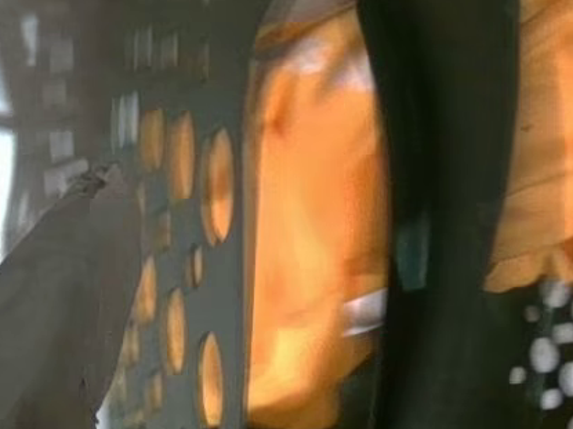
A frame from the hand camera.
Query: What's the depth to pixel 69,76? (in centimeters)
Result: 44.0 cm.
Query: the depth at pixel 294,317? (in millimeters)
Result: 340 mm.
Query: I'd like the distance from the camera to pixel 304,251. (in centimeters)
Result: 32.5 cm.
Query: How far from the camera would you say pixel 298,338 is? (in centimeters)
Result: 34.6 cm.
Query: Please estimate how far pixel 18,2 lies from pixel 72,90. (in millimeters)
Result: 45 mm.
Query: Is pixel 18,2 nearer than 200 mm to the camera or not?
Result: No.
